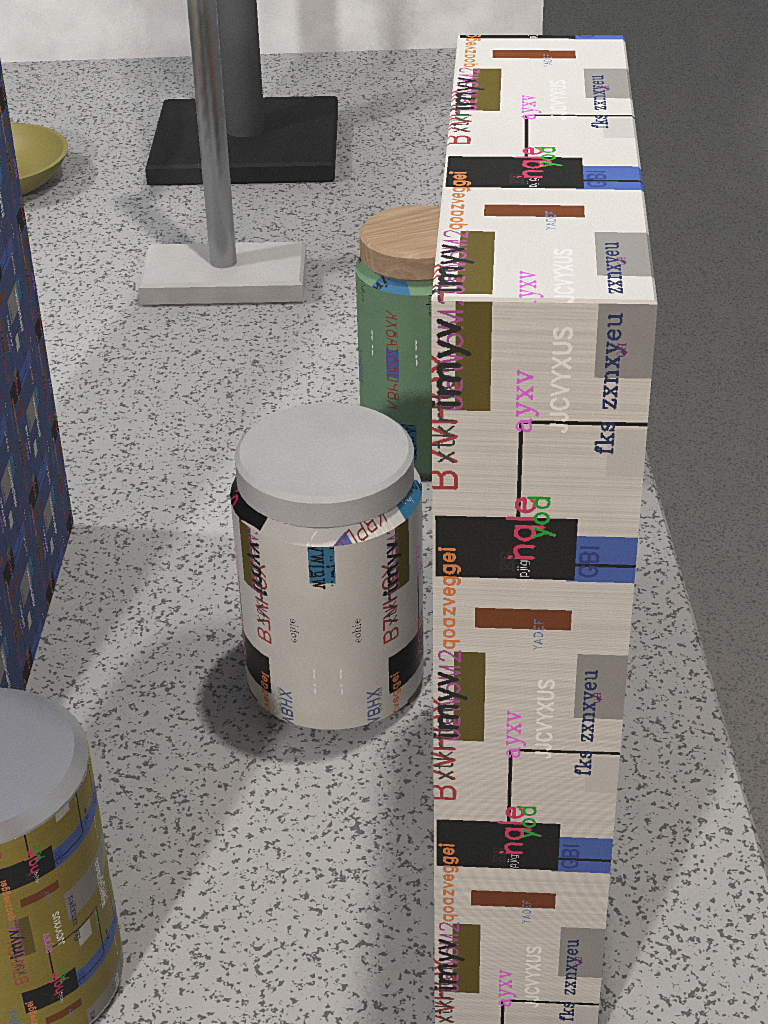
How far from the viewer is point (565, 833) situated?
20.40 inches

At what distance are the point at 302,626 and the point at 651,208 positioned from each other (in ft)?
7.595

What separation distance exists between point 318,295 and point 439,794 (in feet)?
1.816

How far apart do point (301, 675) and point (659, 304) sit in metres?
1.997

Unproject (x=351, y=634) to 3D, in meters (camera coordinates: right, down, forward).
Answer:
(-0.013, 0.049, 0.672)

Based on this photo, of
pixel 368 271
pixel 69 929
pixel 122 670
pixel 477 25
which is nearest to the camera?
pixel 69 929

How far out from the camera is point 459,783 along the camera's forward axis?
0.509 metres

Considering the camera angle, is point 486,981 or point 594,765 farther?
point 486,981

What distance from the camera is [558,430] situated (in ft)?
1.421

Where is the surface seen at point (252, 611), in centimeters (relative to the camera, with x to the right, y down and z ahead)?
(-5.3, 4.0, 68.4)

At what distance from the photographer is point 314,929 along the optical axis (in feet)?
2.042

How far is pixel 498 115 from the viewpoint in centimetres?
50.4

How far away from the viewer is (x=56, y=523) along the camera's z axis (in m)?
0.794

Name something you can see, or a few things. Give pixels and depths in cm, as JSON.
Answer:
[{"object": "jar", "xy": [329, 564], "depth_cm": 65.0}]

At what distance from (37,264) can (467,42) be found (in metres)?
0.561

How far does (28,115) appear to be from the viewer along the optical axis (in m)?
1.255

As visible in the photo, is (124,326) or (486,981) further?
(124,326)

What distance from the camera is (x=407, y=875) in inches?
25.30
